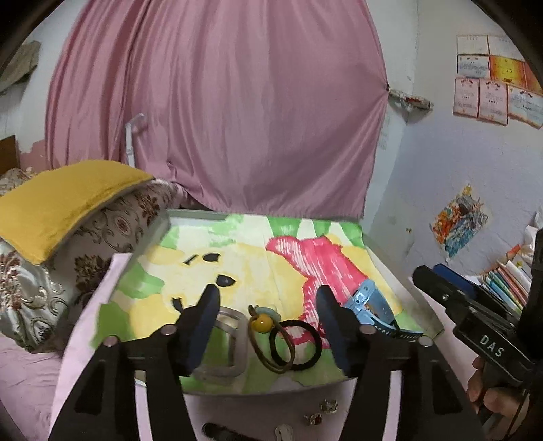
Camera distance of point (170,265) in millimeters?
Roughly 233 millimetres.

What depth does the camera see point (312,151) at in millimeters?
That's 1150 millimetres.

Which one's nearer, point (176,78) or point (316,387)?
Point (316,387), it seems.

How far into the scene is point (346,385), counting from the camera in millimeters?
Close to 145 millimetres.

